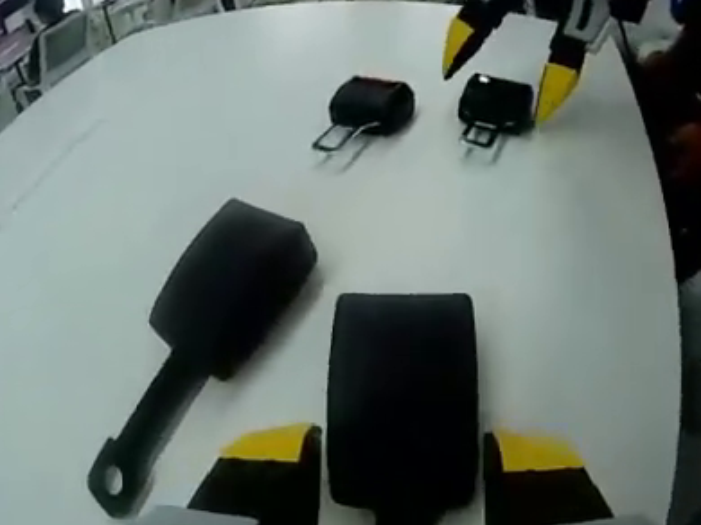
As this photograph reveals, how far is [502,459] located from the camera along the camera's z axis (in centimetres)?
8.3

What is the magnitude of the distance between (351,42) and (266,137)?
212 mm

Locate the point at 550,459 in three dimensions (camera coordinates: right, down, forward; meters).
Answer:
(0.049, 0.051, 0.078)

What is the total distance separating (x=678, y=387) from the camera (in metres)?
0.11

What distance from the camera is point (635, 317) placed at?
5.52 inches

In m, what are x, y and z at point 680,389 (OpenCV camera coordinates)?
(0.142, 0.058, 0.114)

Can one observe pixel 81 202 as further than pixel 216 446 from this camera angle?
Yes

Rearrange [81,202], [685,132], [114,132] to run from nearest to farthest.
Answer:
[81,202], [114,132], [685,132]

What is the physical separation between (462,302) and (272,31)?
52.1 centimetres

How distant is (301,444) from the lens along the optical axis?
0.312ft

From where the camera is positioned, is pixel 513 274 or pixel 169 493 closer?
pixel 169 493

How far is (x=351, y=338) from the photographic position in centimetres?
11.2

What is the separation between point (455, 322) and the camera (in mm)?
110

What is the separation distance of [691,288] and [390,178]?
18.4cm

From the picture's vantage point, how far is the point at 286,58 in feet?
1.23

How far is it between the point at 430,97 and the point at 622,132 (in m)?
0.16

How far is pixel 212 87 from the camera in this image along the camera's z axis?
352mm

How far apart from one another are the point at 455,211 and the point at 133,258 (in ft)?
0.62

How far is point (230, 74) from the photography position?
36.7cm

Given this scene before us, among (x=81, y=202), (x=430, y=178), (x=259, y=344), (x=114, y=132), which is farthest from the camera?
(x=114, y=132)

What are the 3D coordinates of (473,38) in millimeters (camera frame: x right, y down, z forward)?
(85, -162, 230)

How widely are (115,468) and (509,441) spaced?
151mm

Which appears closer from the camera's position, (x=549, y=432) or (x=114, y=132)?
(x=549, y=432)
